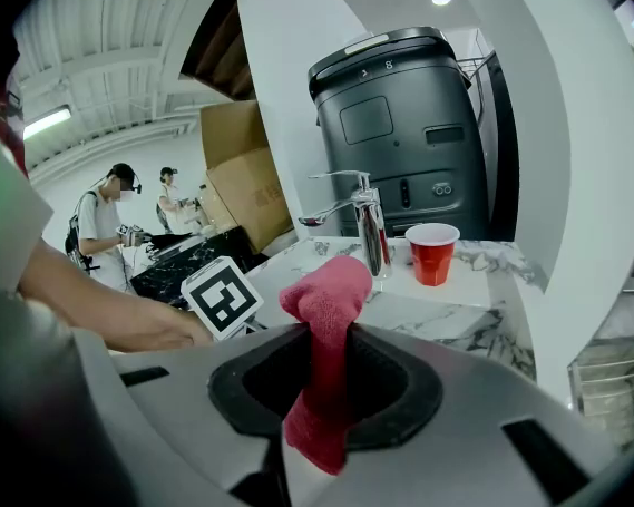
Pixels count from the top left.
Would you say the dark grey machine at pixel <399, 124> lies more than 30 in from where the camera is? nope
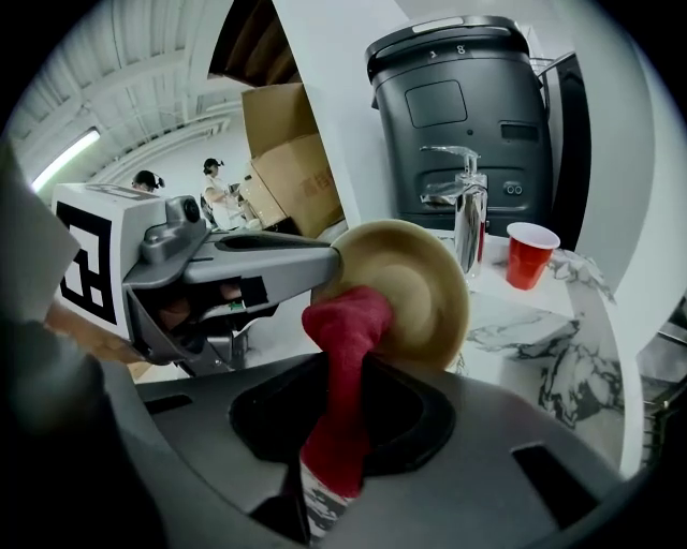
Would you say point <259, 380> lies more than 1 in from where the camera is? yep
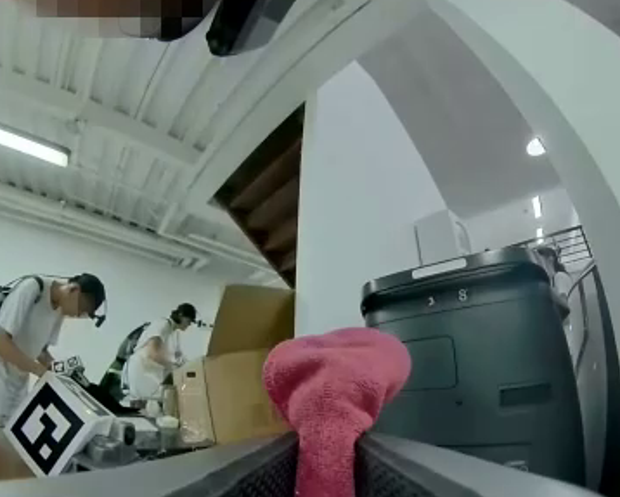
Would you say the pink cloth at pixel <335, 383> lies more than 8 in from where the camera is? nope
